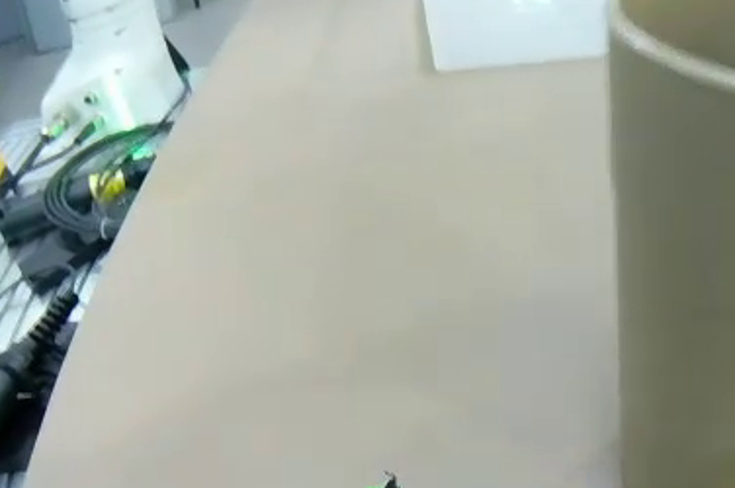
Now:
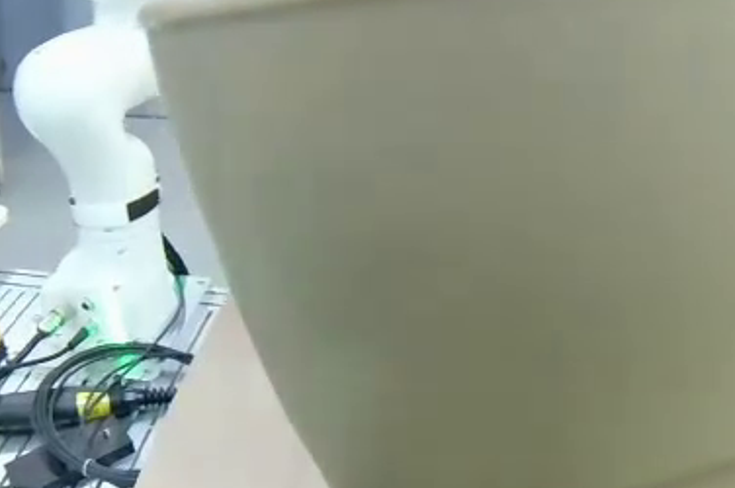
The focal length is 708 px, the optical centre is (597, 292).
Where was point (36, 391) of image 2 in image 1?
[45, 188]
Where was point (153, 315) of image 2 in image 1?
[158, 96]
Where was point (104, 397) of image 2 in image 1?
[117, 173]
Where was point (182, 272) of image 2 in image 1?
[185, 67]
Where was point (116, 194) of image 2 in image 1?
out of view
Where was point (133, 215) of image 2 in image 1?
out of view
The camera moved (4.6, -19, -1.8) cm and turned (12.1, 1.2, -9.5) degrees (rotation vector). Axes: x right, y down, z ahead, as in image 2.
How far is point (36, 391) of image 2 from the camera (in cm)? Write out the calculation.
In image 1: (45, 188)
Lens distortion: too large to triangulate
Depth by eye ≈ 59.2 cm
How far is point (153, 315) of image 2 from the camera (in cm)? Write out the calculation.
In image 1: (158, 96)
Lens distortion: too large to triangulate
Depth by eye ≈ 74.8 cm
